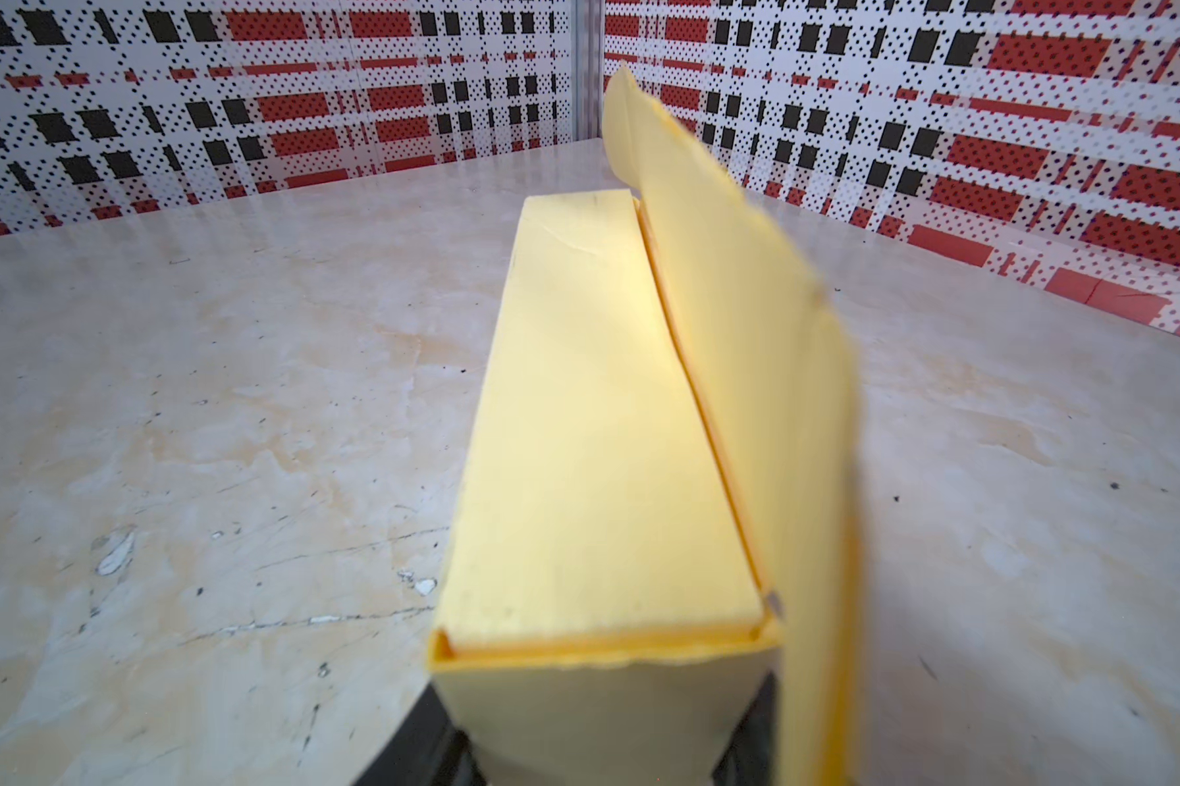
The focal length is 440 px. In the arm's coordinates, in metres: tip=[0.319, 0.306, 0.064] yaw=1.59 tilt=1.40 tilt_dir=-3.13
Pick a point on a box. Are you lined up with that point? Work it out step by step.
Box: at (590, 441)
Going straight down, the gripper lands at: (589, 634)
Offset right in the picture ≈ -0.002 m
Offset up in the picture ≈ 0.008 m
Picture right, in the arm's axes = (cos(yaw), sin(yaw)) = (cos(1.59), sin(1.59)) = (-0.019, 1.000)
Picture up, in the arm's axes = (-sin(yaw), cos(yaw)) = (-1.000, -0.019)
Move = offset right · picture right + offset up · picture up = -0.002 · (-0.019, 1.000) + 0.008 · (-1.000, -0.019) = (-0.008, -0.002) m
Goal = tip + move = (0.319, 0.306) + (-0.008, -0.002) = (0.311, 0.304) m
Distance to move = √((-0.008)² + (-0.002)²) = 0.008 m
Lined up (within 0.02 m)? 0.008 < 0.02, so yes
